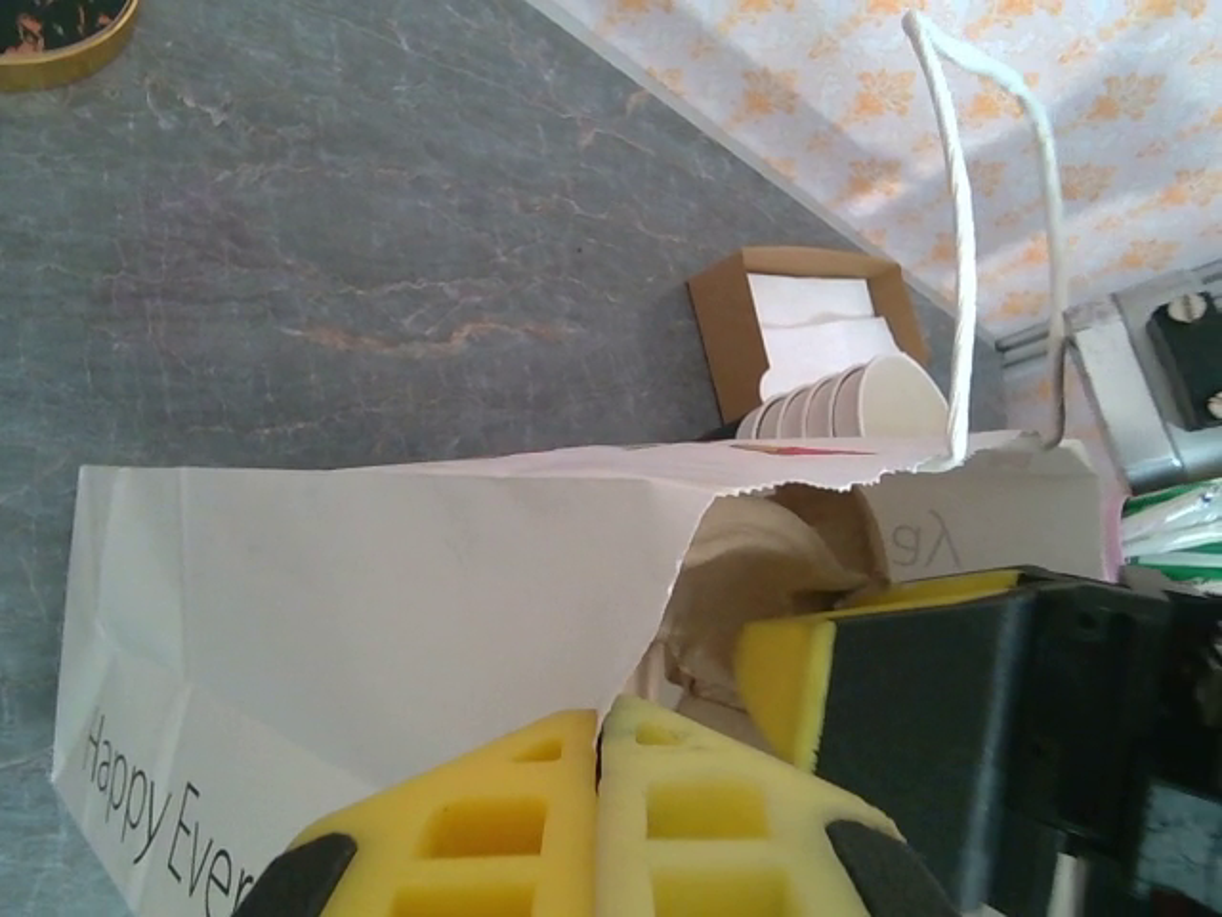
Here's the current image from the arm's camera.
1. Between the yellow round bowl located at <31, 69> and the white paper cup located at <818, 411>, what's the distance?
38.3 centimetres
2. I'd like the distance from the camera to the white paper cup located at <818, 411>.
37.1 centimetres
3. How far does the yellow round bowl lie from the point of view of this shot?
31.9 centimetres
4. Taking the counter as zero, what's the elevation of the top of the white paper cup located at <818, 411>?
15.8 centimetres
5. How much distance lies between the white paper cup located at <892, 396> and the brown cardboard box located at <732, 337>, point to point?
18.0 centimetres
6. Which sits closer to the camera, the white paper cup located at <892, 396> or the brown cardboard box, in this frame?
the white paper cup
